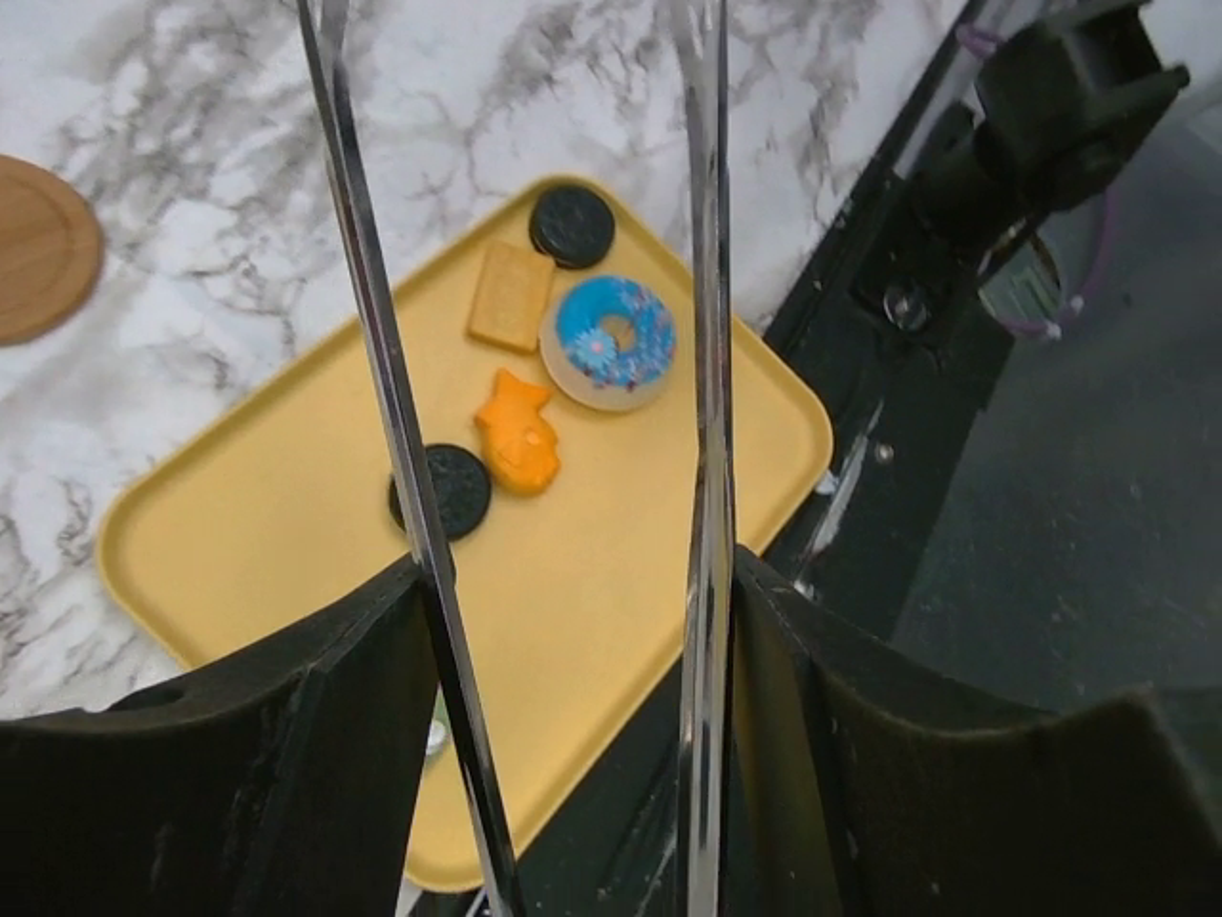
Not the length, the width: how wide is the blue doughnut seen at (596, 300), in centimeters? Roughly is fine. 6
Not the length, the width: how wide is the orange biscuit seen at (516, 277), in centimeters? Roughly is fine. 4
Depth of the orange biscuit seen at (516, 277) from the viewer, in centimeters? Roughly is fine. 38
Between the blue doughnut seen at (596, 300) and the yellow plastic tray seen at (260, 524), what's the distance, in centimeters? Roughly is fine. 19
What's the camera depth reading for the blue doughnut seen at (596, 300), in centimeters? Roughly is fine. 37
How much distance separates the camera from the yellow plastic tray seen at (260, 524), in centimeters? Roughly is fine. 32
